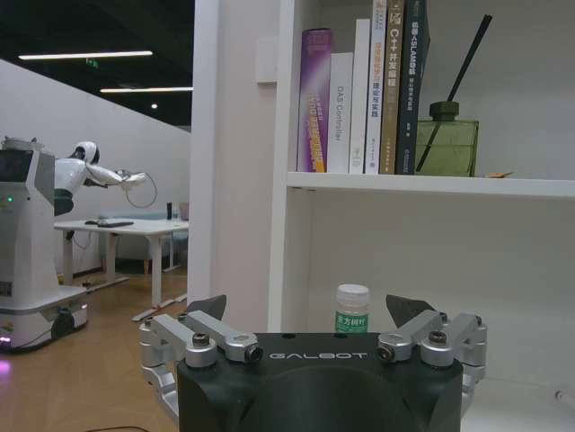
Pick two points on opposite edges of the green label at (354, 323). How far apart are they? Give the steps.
Physical span ≈ 3.9 cm
Edge pixels: (335, 321), (367, 325)
Apparent span = √((367 − 335)² + (325 − 321)²) = 32 px
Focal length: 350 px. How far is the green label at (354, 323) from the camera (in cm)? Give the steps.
Depth = focal length × physical span / apparent span = 350 × 3.9 / 32 = 42.7 cm
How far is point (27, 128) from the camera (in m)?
3.377
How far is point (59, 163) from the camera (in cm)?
251.8
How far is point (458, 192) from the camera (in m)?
0.414
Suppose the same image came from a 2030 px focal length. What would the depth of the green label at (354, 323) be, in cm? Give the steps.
Depth = focal length × physical span / apparent span = 2030 × 3.9 / 32 = 247.4 cm
